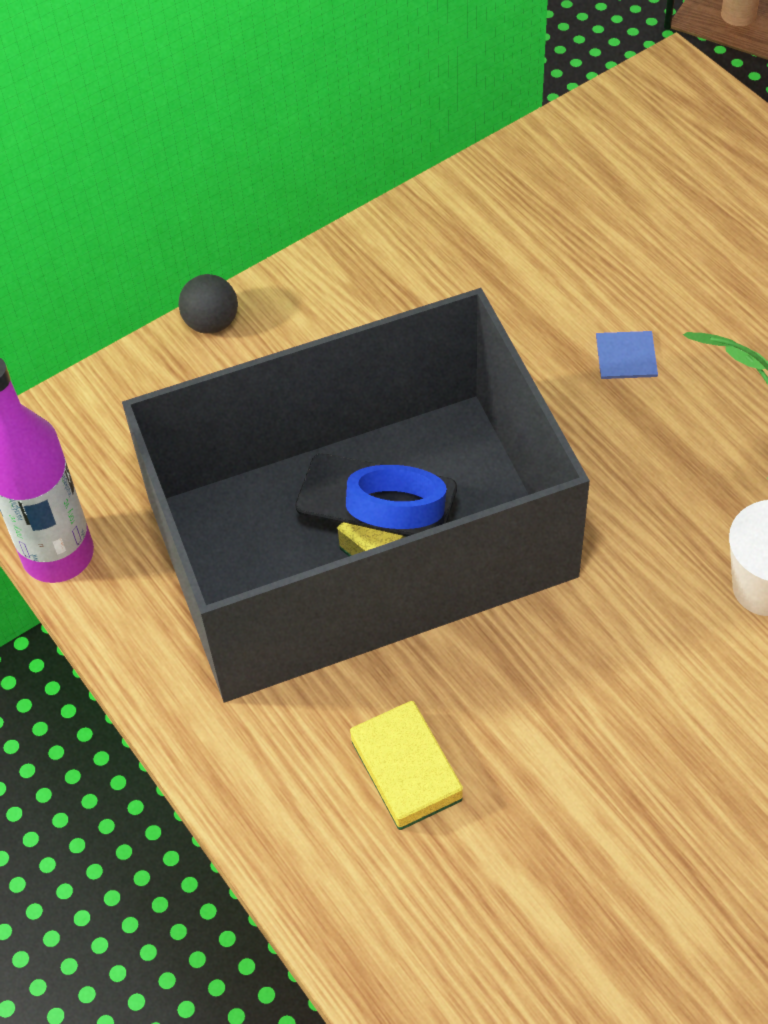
[request] How far do you reckon the ball at (208, 303) is from the sponge at (406, 765) (cm)? Round it. Leave out the unit.
[reply] 59
[request] How far is point (377, 349) to the tile at (626, 355) (cm)? Round it. Leave out the unit.
[reply] 31
[request] Estimate the camera's range to the sponge at (406, 765). Report lengths in cm. Round it. Leave out the unit.
[reply] 154
[request] What's the depth of the tile at (626, 355) in this frame (cm)? Round it. Leave out the unit.
[reply] 184
[request] Q: distance between point (36, 499) and point (45, 626) (cm)? Round it. Leave out the unit.
[reply] 17
[request] Checking: how far is the ball at (208, 303) from my camera right now (cm)? Round it. Leave out the unit.
[reply] 183
